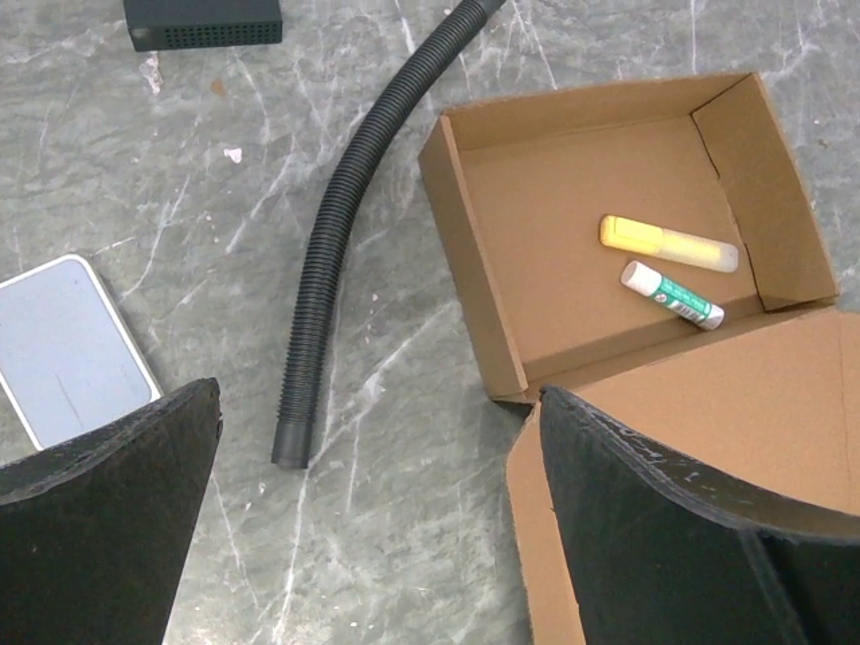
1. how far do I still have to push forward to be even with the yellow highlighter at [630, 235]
9.7 in.
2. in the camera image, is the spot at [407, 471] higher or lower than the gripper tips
Lower.
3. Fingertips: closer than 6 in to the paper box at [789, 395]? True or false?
False.
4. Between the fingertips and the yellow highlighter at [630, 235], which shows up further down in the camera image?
The fingertips.
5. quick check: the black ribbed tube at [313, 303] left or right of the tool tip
Left.
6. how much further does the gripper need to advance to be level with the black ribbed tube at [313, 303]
6.4 in.
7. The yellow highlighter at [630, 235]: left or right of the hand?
Right.
